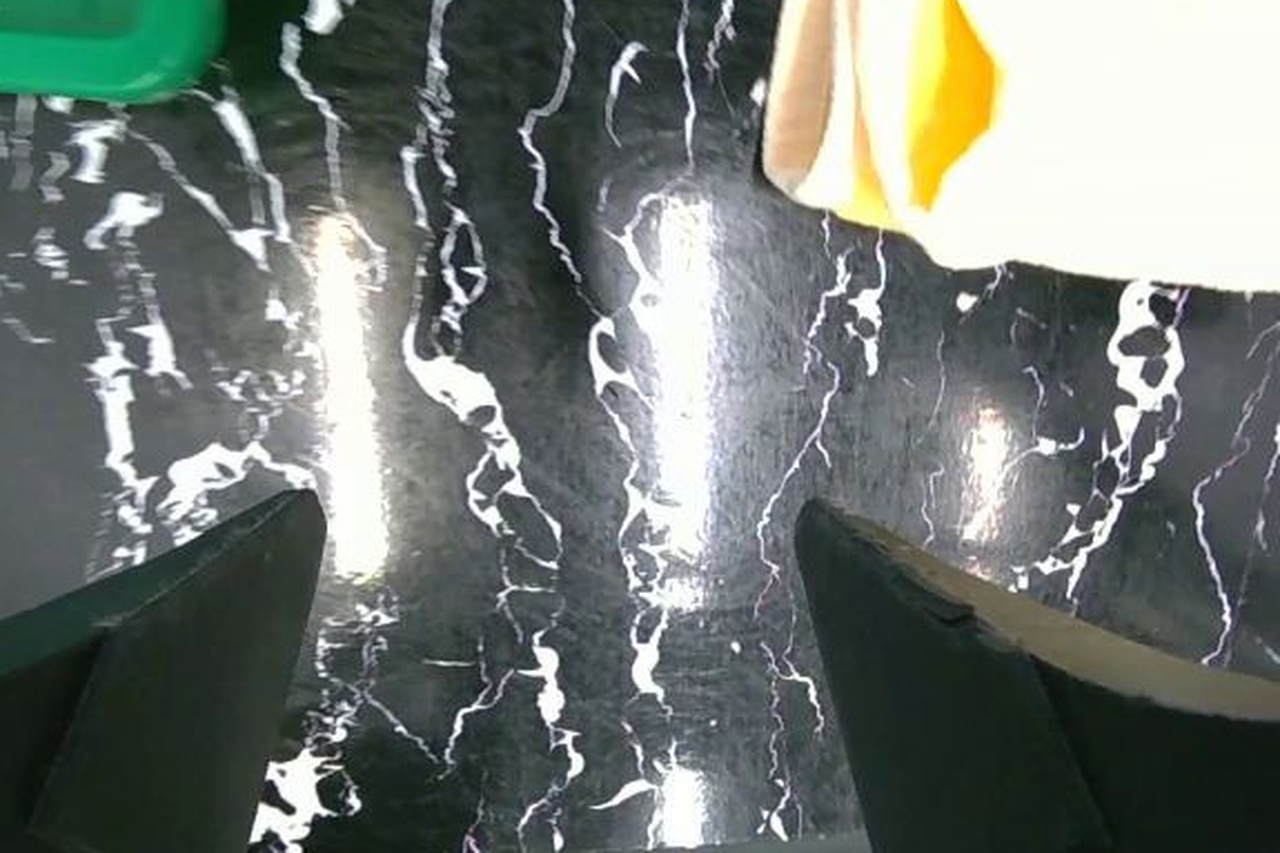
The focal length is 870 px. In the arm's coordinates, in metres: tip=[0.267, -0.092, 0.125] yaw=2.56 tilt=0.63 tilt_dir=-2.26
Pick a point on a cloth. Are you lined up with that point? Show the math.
Cloth: pixel (1025, 72)
Where the gripper would land if lowered straight down: (533, 374)
Gap right in the image: about 0.122 m
Gap up in the image: about 0.085 m
Image right, in the arm's axes = (cos(yaw), sin(yaw)) = (cos(2.56), sin(2.56)) = (-0.836, 0.549)
Image up, in the arm's axes = (-sin(yaw), cos(yaw)) = (-0.549, -0.836)
Move = gap right * image right + gap up * image up = 0.122 * (-0.836, 0.549) + 0.085 * (-0.549, -0.836) = (-0.149, -0.004) m
Target = tip + move = (0.267, -0.092) + (-0.149, -0.004) = (0.118, -0.096) m
Length of the move = sqrt((-0.149)^2 + (-0.004)^2) = 0.149 m
Lined up (within 0.02 m)? 0.149 >= 0.02, so no
